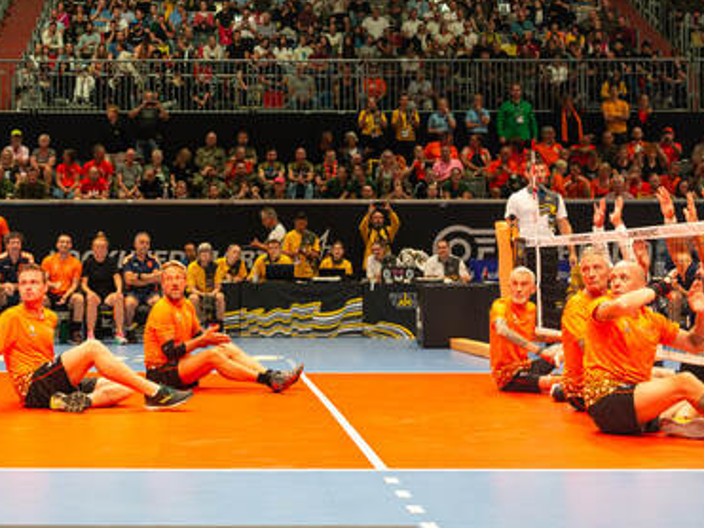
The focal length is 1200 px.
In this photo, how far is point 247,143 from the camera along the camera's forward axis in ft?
75.0

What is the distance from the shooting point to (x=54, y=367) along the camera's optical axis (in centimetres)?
1000

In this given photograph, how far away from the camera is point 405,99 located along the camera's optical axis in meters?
23.3

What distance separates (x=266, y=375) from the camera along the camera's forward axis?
38.0 ft

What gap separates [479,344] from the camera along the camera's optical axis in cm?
1610

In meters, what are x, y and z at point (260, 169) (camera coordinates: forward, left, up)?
(21.28, 1.62, 1.67)

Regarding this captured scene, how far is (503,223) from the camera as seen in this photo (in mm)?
14167

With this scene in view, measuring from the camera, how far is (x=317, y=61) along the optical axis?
2331 cm

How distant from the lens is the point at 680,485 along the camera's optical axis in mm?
7143

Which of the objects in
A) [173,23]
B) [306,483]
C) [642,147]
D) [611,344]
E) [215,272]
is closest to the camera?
[306,483]

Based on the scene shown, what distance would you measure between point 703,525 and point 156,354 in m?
6.31

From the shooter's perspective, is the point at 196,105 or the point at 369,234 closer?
the point at 369,234

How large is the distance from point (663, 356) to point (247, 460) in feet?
15.9

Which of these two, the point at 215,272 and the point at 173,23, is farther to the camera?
the point at 173,23

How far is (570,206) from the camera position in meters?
20.3

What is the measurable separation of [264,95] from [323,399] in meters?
13.0

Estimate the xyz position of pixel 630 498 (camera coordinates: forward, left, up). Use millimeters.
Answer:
(6715, -1464, -1234)

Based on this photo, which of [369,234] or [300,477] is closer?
[300,477]

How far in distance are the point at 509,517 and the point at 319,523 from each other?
0.95m

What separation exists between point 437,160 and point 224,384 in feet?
32.4

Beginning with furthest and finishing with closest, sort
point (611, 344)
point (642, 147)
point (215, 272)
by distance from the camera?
point (642, 147)
point (215, 272)
point (611, 344)

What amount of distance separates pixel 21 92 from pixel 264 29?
6120mm

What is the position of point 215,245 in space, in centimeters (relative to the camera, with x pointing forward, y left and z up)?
(1993, 227, 30)
